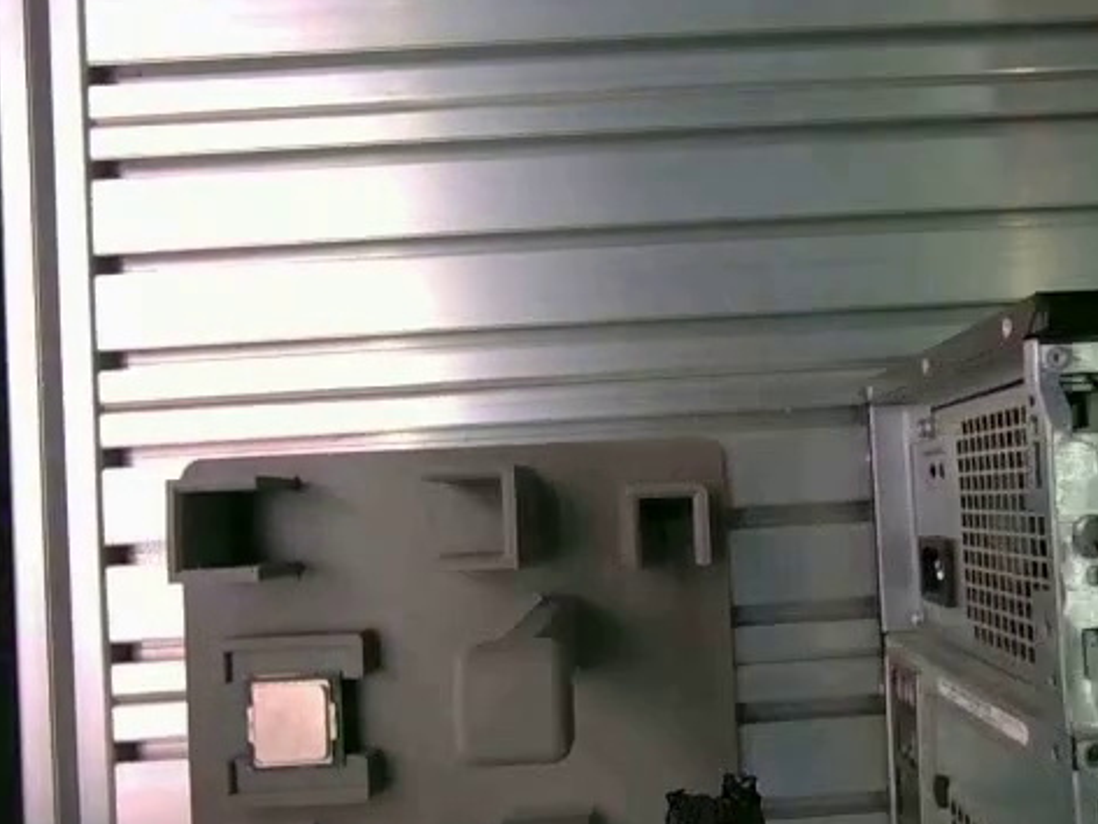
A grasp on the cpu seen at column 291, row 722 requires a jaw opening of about 3 cm.
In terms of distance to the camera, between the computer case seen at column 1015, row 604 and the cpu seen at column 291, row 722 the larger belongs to the cpu.
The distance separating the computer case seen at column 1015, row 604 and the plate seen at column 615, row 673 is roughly 16 cm.
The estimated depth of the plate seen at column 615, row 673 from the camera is 37 cm.
